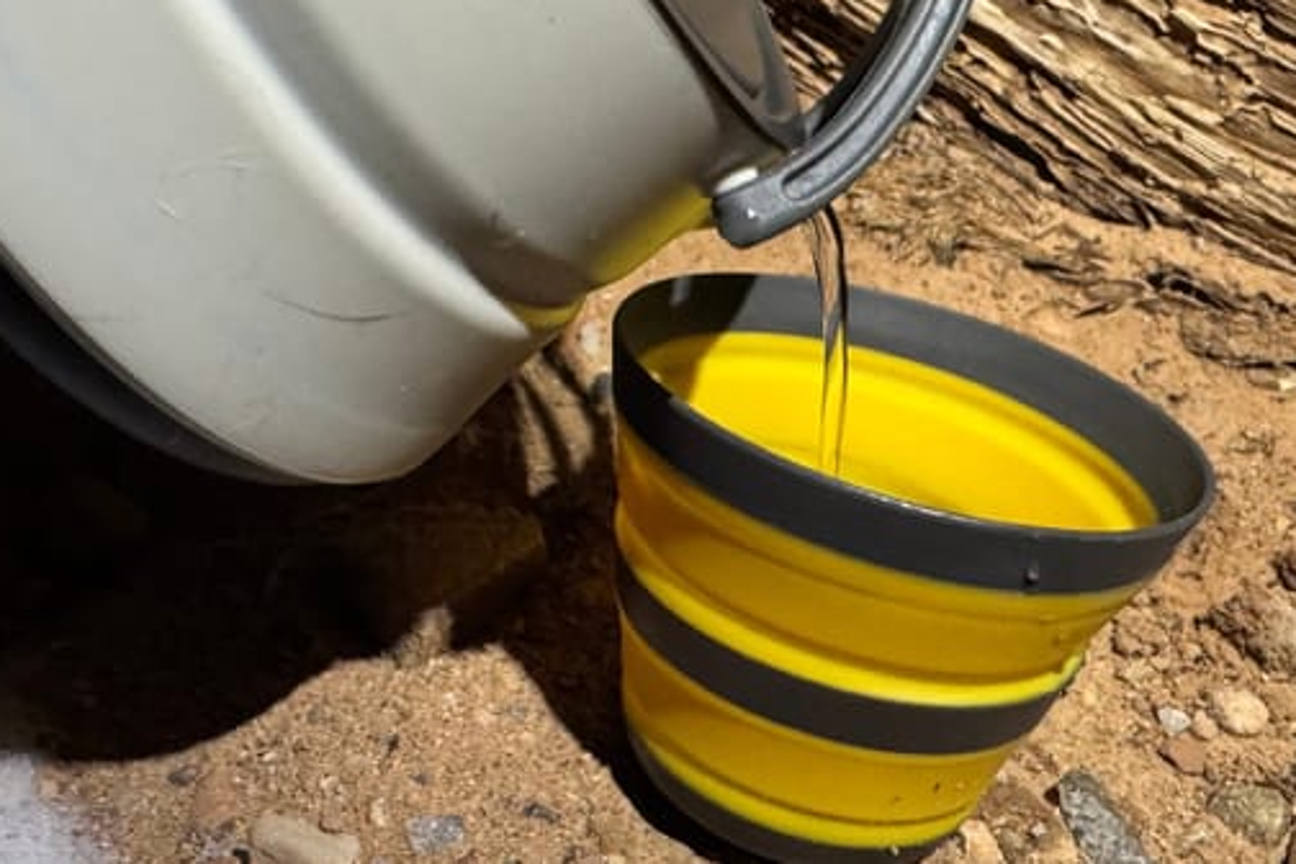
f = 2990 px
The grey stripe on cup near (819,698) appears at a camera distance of 47.2 cm.
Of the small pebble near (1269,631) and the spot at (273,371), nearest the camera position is the spot at (273,371).
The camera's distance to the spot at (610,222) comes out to 44.3 cm.
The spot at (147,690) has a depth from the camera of 52.9 cm.
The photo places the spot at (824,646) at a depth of 46.9 cm.
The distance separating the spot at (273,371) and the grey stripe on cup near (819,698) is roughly 10.3 cm.
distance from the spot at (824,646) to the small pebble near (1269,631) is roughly 12.1 cm
